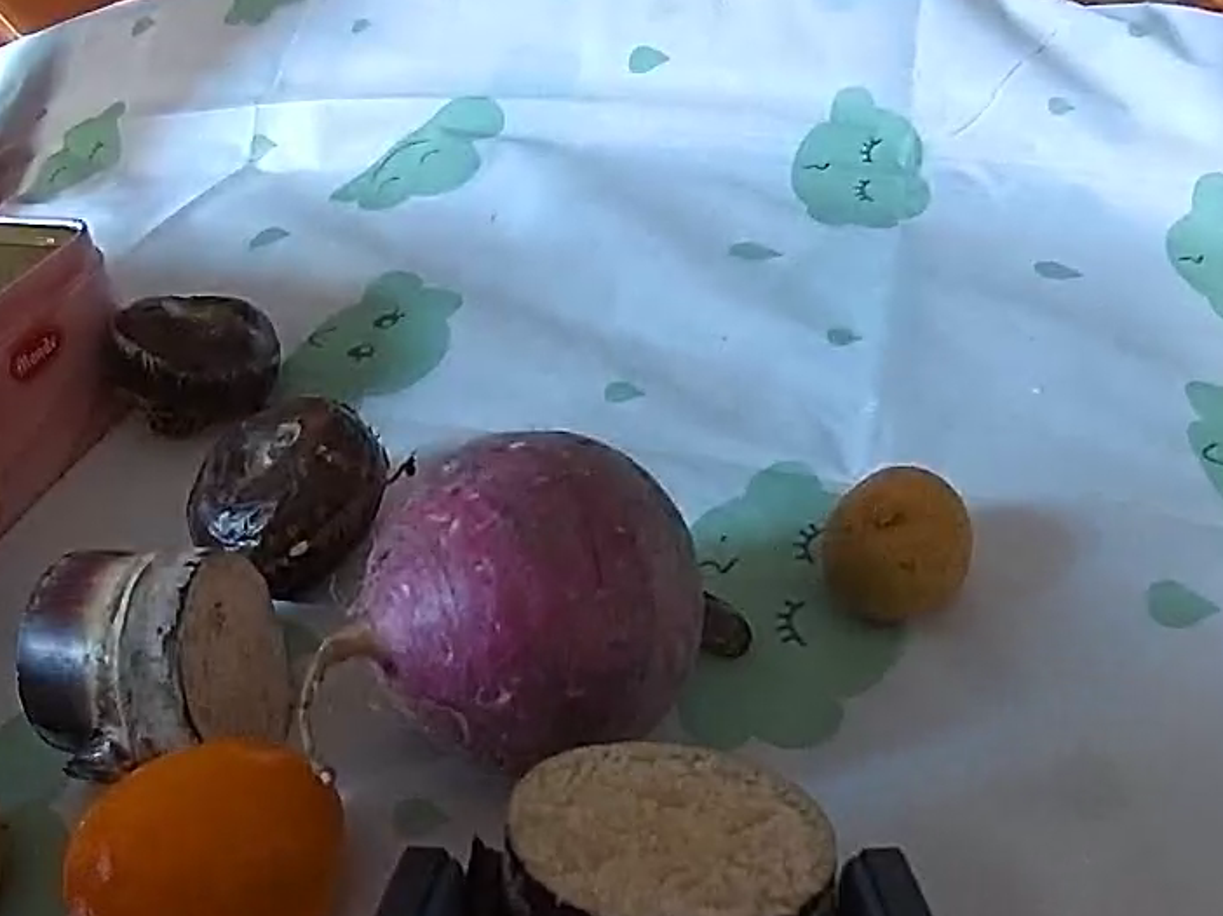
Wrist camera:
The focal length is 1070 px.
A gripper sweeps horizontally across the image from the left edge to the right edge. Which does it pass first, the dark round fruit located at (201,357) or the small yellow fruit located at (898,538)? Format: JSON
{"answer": "the dark round fruit"}
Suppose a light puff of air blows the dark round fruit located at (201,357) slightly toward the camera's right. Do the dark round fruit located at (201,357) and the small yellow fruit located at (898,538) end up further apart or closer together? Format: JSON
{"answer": "closer together"}
